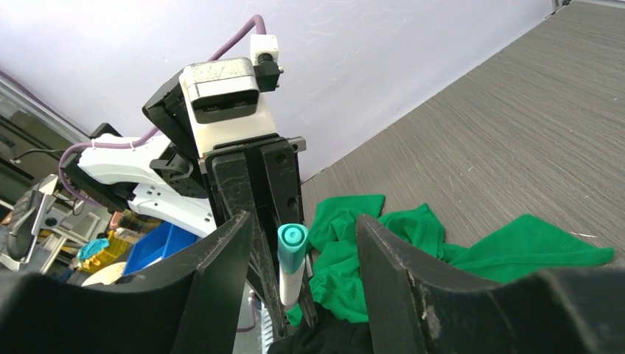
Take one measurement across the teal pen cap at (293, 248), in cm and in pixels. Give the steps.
True size ≈ 1.2 cm
Edges: (278, 248), (305, 248)
Size in the image = 305 − 278 = 27 px
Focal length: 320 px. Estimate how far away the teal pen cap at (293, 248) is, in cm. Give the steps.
Depth = focal length × true size / size in the image = 320 × 1.2 / 27 = 14.2 cm
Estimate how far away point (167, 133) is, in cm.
29.3
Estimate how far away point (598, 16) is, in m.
0.573
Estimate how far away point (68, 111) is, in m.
0.688
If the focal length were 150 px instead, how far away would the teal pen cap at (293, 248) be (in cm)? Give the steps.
Depth = focal length × true size / size in the image = 150 × 1.2 / 27 = 6.7 cm
